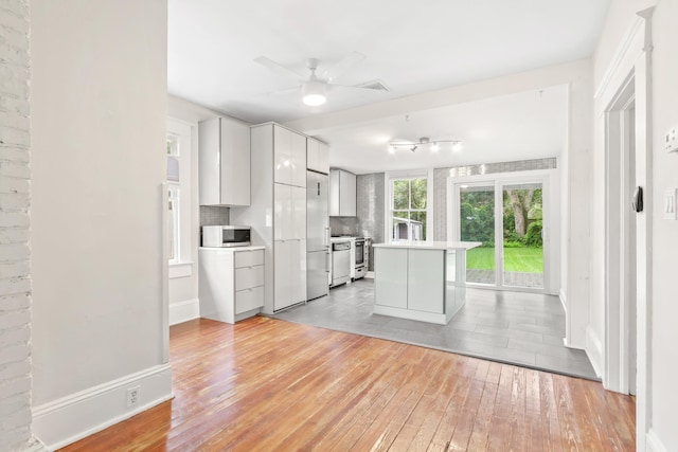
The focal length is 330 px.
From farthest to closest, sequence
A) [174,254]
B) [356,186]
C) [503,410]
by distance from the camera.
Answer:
[356,186], [174,254], [503,410]

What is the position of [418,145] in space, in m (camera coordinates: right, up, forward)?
(1.30, 1.31, 5.36)

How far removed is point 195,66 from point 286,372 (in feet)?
9.88

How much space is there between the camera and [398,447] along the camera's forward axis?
1.79 metres

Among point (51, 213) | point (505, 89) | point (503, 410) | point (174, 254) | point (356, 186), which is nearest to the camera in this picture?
point (51, 213)

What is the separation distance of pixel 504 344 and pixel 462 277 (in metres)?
1.64

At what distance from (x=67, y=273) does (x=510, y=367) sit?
3252 millimetres

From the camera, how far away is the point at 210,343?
3.35 metres

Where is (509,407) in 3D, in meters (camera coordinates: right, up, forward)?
(1.13, -1.20, 2.18)

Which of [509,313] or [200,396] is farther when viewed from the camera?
[509,313]

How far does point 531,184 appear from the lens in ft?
20.3

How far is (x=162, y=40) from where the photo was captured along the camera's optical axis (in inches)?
89.2

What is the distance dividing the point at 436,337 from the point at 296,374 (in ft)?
5.30

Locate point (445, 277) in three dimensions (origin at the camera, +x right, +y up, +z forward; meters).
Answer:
(1.26, -0.61, 3.90)

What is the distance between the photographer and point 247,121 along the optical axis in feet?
16.4

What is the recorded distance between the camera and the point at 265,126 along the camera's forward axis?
4.46 meters

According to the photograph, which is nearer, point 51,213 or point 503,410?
point 51,213

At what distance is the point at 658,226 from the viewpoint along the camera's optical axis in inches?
56.5

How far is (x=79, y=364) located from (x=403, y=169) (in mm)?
6808

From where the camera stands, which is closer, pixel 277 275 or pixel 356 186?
pixel 277 275

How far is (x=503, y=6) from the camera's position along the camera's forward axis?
2.38 metres

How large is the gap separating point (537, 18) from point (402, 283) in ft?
9.67

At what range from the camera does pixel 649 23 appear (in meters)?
1.51
